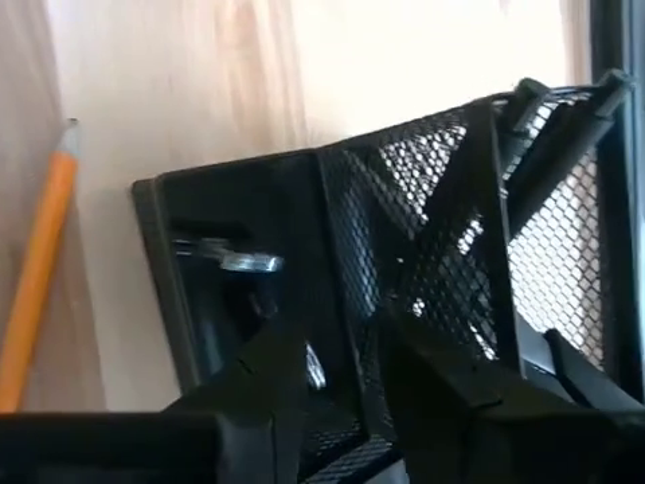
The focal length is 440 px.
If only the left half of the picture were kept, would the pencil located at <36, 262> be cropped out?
No

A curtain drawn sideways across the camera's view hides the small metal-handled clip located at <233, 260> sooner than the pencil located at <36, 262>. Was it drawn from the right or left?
Right

